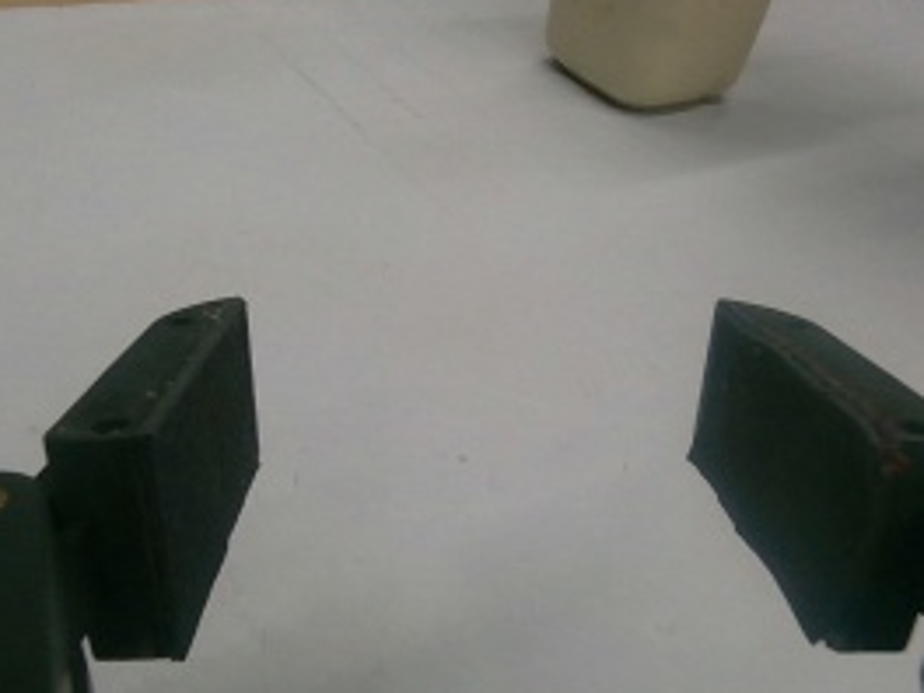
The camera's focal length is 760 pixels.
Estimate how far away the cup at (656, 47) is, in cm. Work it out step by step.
Physical size ≈ 9.6 cm
Edge pixels: (547, 47), (750, 47)
Size in the image = 750 − 547 = 203 px
Depth = focal length × physical size ÷ size in the image = 760 × 9.6 ÷ 203 = 35.9 cm
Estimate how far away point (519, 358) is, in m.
0.23
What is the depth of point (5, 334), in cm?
20.7
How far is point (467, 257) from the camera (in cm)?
26.0
